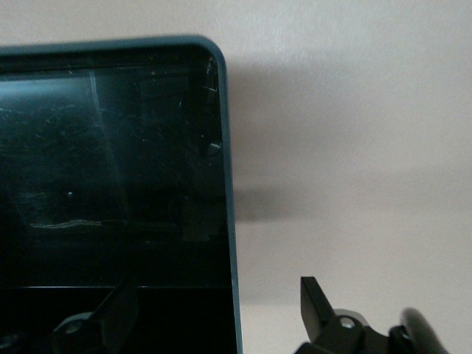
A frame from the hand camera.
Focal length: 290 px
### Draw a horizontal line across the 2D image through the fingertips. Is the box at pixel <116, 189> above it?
Yes.

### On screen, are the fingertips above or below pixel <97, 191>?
Below.

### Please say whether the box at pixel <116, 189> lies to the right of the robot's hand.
No.

